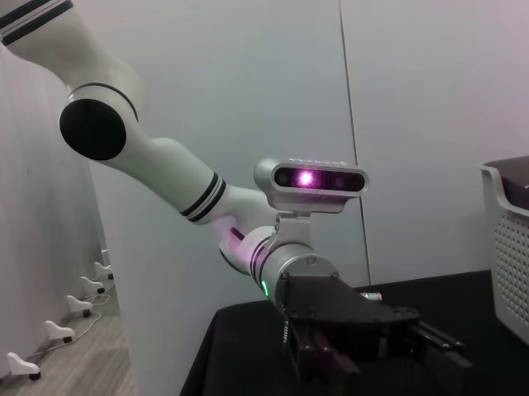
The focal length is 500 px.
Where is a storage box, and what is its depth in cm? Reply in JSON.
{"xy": [507, 239], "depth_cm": 53.7}
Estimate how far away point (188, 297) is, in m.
0.795
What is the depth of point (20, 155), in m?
2.621
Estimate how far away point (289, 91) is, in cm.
73.1
